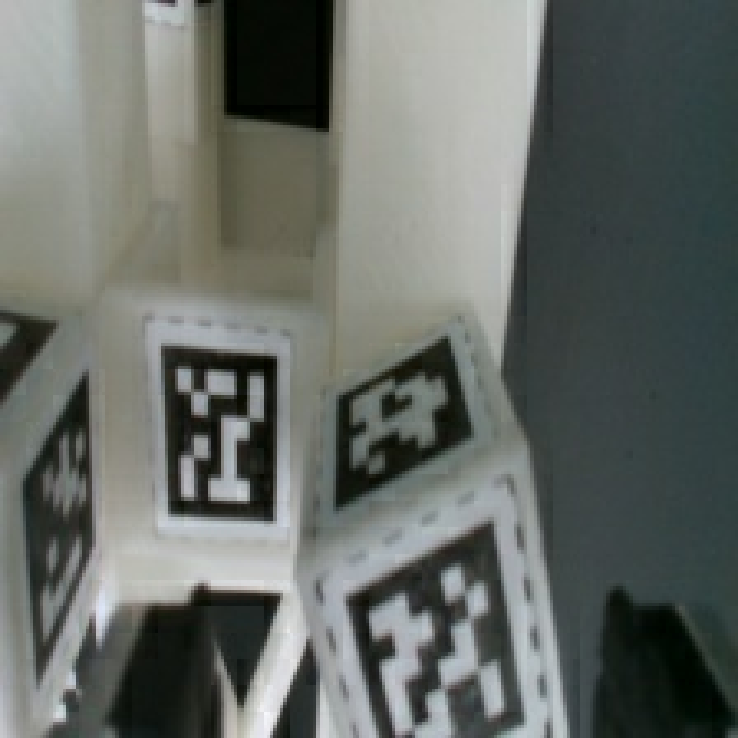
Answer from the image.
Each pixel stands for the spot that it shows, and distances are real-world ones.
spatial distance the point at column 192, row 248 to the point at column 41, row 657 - 9.9 centimetres
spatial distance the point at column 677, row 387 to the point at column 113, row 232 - 21.7 centimetres
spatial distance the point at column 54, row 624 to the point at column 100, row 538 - 1.7 centimetres
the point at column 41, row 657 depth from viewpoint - 7.9 centimetres
